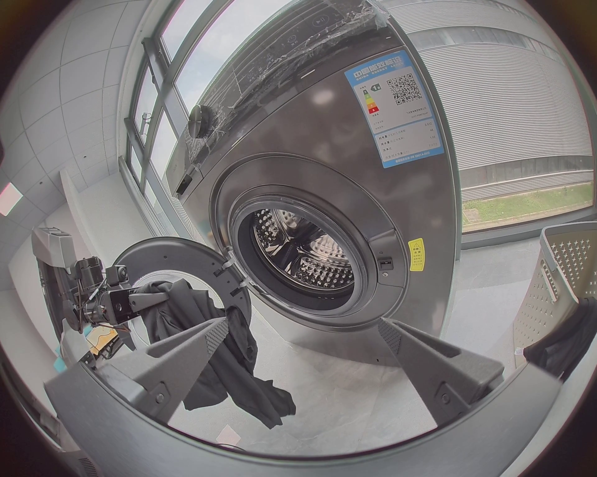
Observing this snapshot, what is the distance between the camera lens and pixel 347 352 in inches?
17.73

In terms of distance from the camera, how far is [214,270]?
1.319 feet

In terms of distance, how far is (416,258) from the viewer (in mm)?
187

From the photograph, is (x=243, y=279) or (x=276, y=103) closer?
(x=276, y=103)

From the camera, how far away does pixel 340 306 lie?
33.6 centimetres

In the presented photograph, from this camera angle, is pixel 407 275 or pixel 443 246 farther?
pixel 407 275

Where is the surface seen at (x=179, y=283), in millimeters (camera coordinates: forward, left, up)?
(215, 188, -71)

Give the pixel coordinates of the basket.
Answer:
(560, 279)

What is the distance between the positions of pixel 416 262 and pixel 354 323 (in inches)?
9.09

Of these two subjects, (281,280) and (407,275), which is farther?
(281,280)

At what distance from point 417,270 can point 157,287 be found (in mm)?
393

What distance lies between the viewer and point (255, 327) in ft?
2.791

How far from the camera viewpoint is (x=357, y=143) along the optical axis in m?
0.150

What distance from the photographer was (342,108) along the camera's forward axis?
0.135 metres

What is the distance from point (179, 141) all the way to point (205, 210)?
176mm

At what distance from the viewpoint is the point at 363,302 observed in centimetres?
29.2

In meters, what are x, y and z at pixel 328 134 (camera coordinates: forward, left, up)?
(0.158, -0.033, 0.116)

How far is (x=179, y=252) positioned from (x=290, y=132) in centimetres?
38.6
